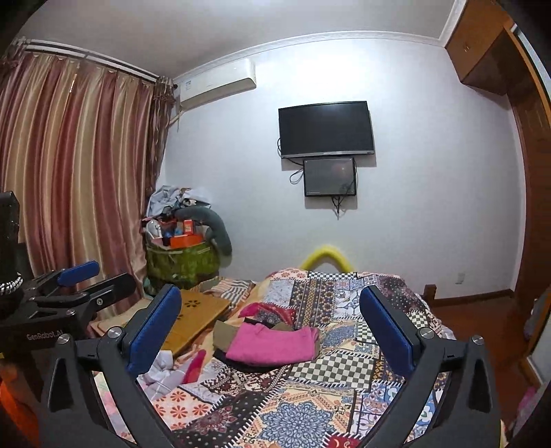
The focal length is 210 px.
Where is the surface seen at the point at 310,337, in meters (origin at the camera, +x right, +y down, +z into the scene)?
(0.117, 0.313, 0.551)

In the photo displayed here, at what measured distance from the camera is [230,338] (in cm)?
61.1

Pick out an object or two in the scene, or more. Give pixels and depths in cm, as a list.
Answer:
- wall television (326, 129): 144.8 cm

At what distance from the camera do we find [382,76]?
1250mm

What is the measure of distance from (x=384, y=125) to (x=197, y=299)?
5.713 ft

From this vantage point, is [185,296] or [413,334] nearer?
[413,334]

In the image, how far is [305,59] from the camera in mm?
1444

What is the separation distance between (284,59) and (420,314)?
212.0 cm

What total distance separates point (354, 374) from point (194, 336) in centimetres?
57.0

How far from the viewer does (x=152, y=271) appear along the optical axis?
171.6 cm

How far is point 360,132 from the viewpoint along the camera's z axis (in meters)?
1.368

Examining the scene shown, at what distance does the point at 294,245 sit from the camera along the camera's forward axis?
1743 mm

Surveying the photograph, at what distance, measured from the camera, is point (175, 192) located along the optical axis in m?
1.960

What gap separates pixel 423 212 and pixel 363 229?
0.528 meters

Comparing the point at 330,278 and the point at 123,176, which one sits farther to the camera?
the point at 123,176

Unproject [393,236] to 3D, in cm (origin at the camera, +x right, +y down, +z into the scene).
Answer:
(95.9, 5.9, 145.7)

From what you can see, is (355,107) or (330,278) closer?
(330,278)

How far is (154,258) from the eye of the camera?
1.720 m
